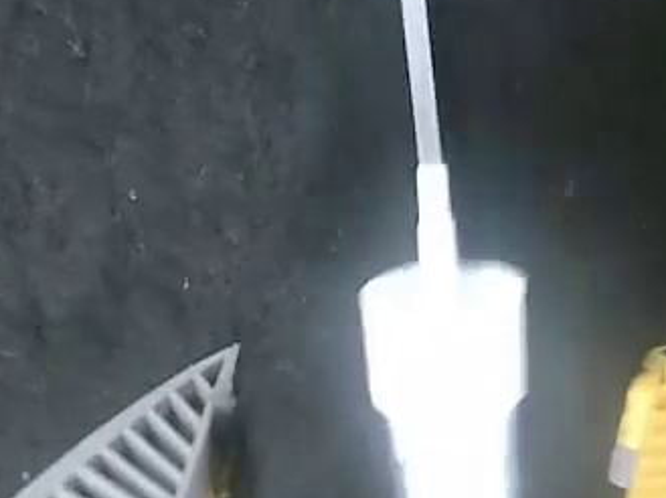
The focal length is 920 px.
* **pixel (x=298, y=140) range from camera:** 5.1 inches
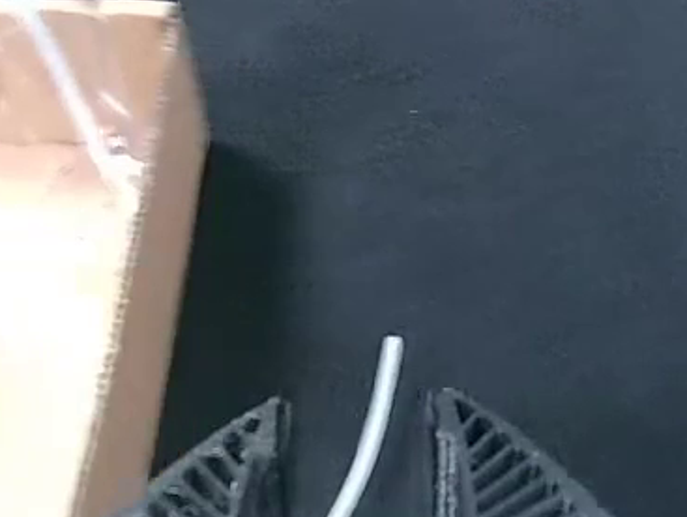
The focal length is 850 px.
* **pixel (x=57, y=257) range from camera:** 9.4 inches
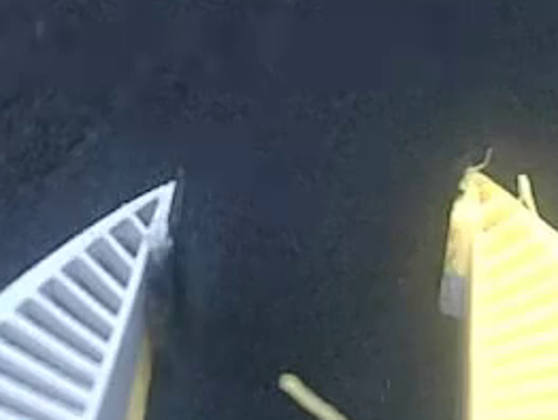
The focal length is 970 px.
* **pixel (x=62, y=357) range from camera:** 4.1 inches
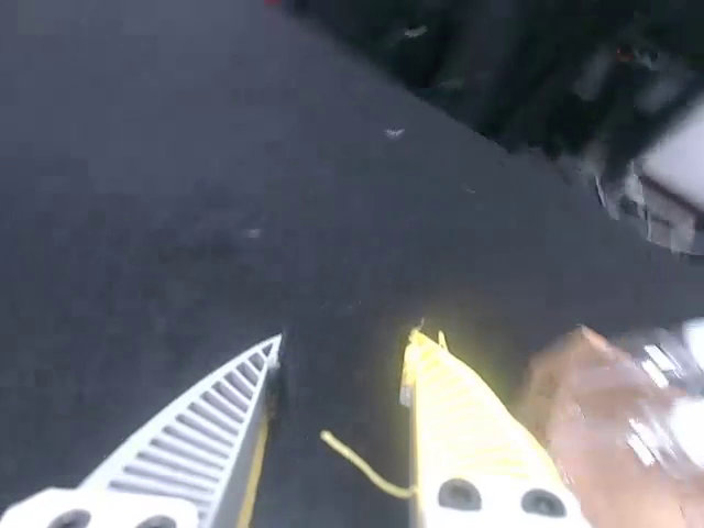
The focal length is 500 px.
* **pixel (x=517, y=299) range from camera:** 12.8 inches
